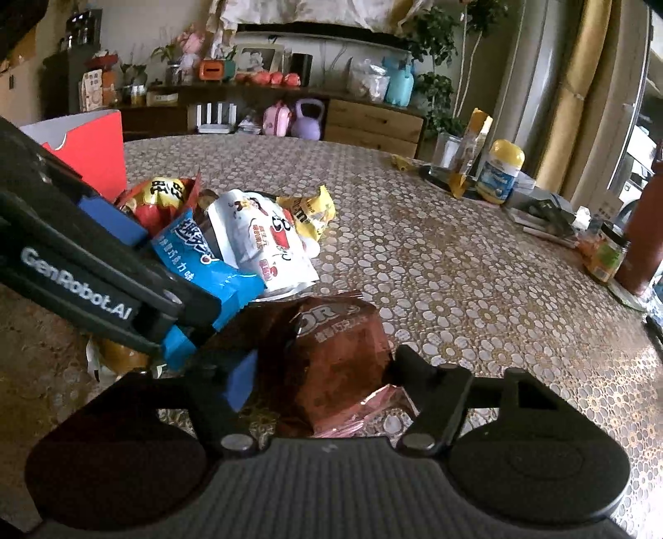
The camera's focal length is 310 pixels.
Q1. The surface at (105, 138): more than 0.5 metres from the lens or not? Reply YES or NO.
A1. NO.

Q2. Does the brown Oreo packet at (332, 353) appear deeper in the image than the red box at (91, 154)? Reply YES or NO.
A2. NO.

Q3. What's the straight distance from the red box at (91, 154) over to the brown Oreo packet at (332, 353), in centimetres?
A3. 33.4

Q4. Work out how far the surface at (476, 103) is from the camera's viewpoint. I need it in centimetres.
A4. 142.2

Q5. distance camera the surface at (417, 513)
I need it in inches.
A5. 1.5

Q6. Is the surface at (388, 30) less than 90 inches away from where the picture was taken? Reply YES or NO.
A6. YES.

